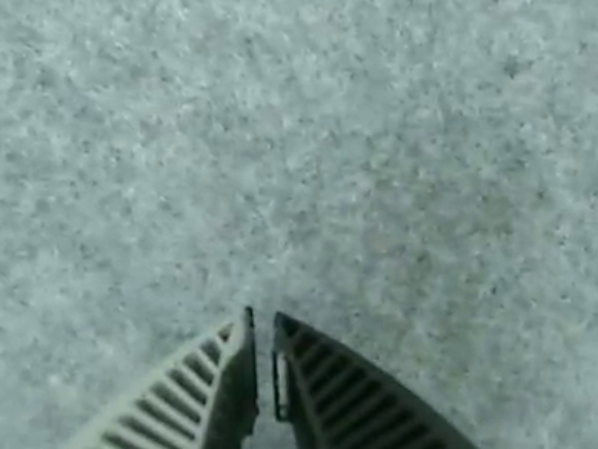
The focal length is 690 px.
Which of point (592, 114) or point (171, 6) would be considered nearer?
point (171, 6)

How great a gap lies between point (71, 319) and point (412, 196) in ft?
0.245

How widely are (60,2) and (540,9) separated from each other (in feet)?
0.357

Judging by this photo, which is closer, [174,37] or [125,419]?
[125,419]

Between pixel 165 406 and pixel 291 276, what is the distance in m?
0.049

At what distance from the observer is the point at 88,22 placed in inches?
5.37

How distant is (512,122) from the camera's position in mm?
163

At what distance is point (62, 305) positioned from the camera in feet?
0.426

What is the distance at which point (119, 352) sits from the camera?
132 mm

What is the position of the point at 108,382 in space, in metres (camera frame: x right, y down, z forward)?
(-0.035, 0.029, 0.131)

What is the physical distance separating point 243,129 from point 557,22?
0.084 m

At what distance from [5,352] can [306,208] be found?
0.063 metres

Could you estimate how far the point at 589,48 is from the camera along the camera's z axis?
6.74 inches

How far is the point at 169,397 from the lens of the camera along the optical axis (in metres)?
0.104

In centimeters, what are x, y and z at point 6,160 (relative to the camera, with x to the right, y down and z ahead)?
(-5.3, -1.1, 13.0)

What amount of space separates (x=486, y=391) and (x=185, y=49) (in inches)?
3.86

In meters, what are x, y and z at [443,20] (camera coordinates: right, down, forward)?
(0.033, -0.047, 0.160)

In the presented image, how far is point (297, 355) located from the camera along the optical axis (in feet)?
0.382

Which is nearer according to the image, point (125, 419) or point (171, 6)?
point (125, 419)

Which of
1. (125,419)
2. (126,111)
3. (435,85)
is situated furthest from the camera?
(435,85)

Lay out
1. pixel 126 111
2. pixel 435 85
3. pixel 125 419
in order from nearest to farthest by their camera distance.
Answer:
1. pixel 125 419
2. pixel 126 111
3. pixel 435 85

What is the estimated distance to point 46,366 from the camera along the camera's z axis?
128mm

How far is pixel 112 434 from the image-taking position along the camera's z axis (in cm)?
9.4
